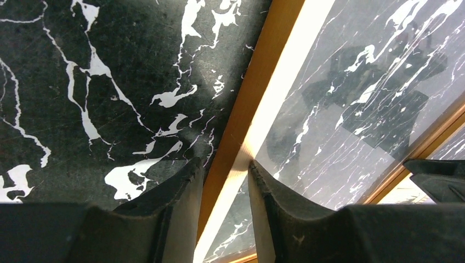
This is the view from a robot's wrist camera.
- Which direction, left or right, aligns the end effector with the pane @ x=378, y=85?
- Right
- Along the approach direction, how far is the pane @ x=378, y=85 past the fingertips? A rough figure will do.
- 7 centimeters
